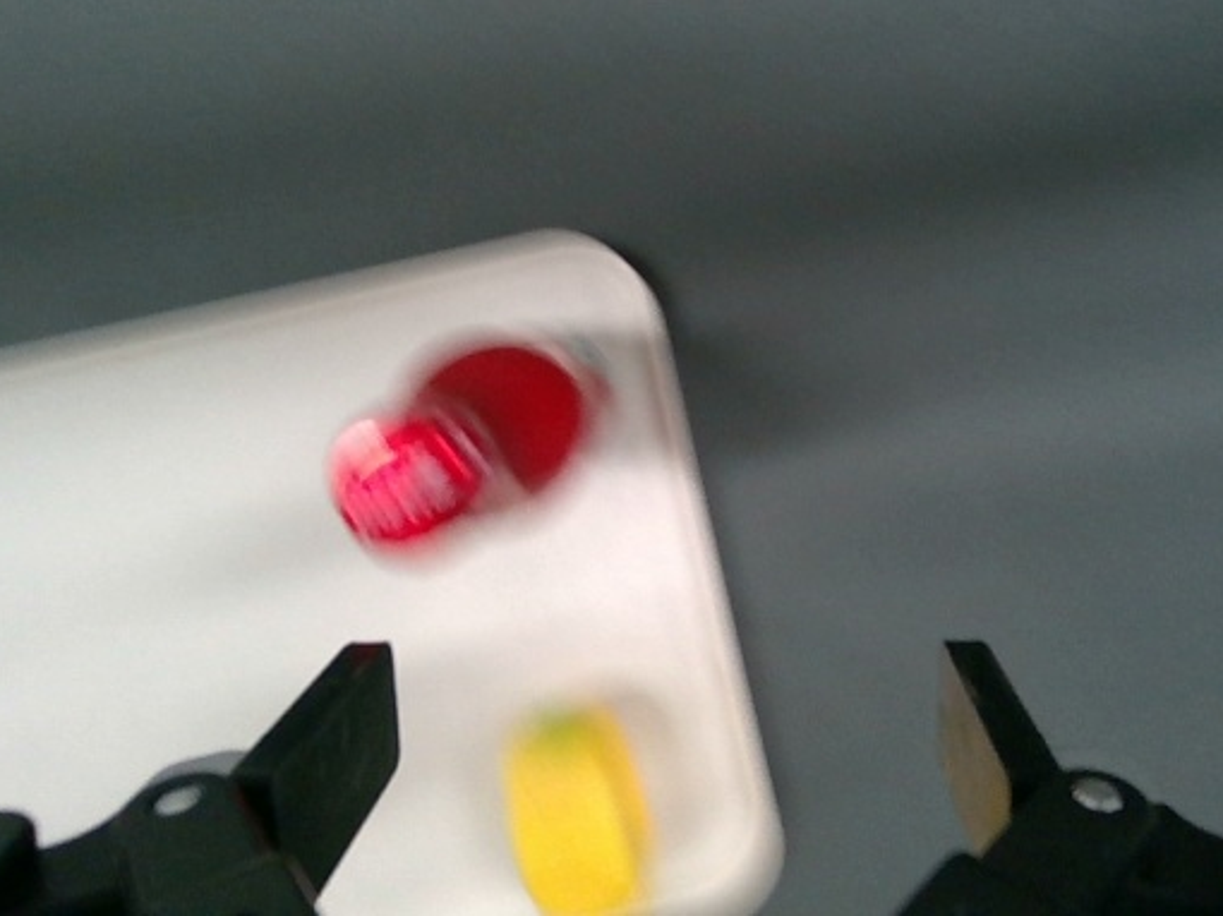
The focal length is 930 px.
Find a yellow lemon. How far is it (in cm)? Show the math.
Position in the image: (579, 826)
Endpoints: (508, 827), (644, 797)
Size in the image = √((644 - 508)² + (827 - 797)²) = 139 px
Physical size ≈ 5.1 cm
Depth = focal length × physical size / size in the image = 930 × 5.1 / 139 = 34.1 cm
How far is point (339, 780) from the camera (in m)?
0.122
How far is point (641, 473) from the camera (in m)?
0.359
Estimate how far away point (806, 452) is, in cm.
36.6
